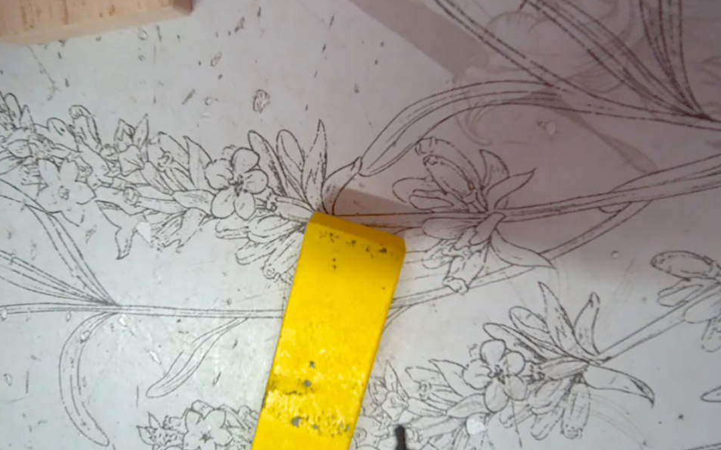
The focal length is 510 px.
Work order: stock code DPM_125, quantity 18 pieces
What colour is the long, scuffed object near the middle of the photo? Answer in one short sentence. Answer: It is yellow.
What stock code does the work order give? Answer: DPM_125
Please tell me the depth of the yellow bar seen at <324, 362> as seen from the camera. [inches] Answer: 6.2 inches.
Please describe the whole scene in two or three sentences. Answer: A worn yellow block lies on a pale surface printed with black line drawings of flowers and leaves. Part of a light wooden piece shows in the top left corner, and a small dark object pokes in at the bottom edge. Soft shadows fall across the upper right.
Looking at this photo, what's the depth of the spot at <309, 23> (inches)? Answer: 6.0 inches.
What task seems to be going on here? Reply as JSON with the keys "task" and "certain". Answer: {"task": "possibly handling or reaching for the block on the patterned surface", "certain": false}
